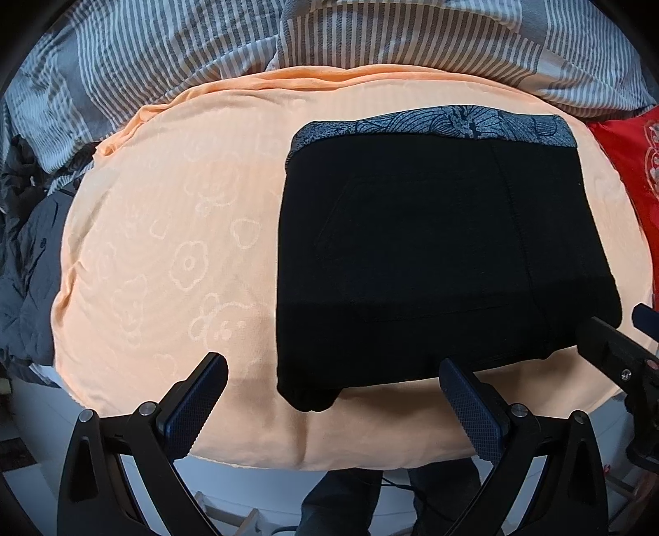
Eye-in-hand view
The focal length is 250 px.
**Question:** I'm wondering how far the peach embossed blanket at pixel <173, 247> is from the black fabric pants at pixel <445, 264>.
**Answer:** 265 mm

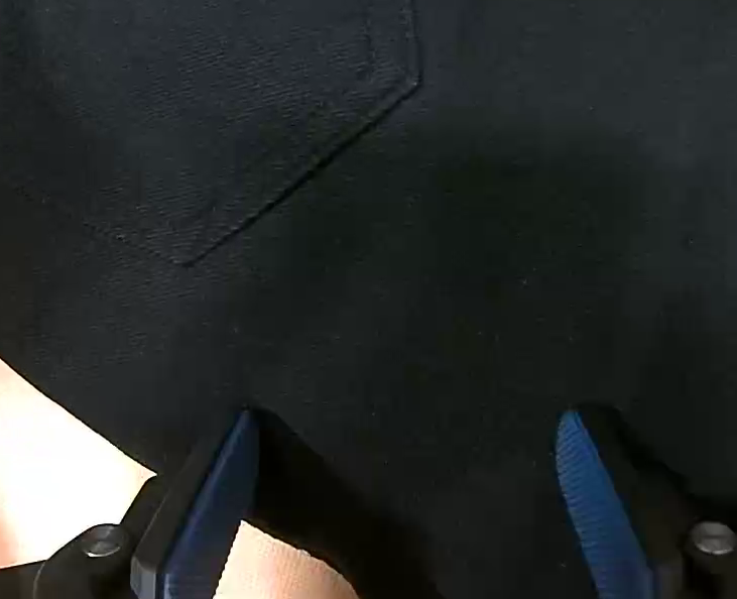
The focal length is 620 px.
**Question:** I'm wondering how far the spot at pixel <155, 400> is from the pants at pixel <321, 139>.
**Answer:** 62 mm

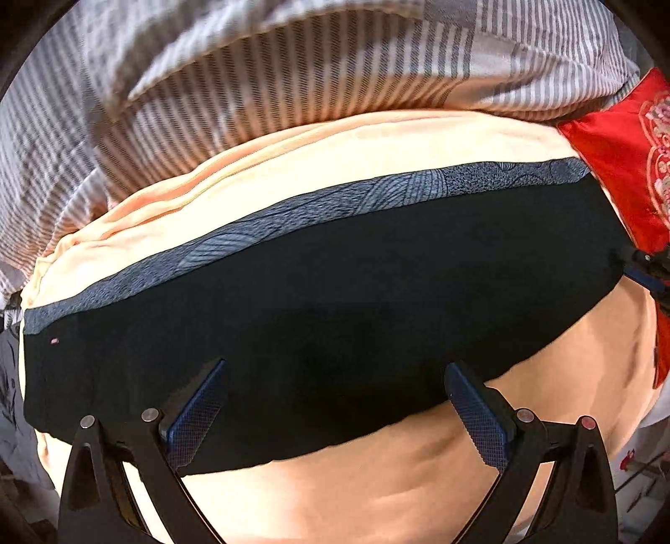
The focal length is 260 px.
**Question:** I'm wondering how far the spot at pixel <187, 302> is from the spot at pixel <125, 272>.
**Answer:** 89 mm

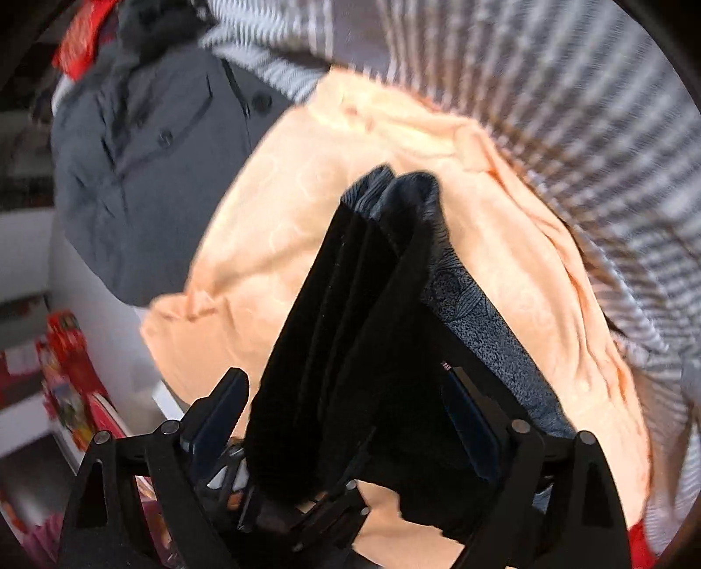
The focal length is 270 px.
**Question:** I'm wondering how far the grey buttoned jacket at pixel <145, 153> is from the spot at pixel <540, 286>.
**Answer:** 485 mm

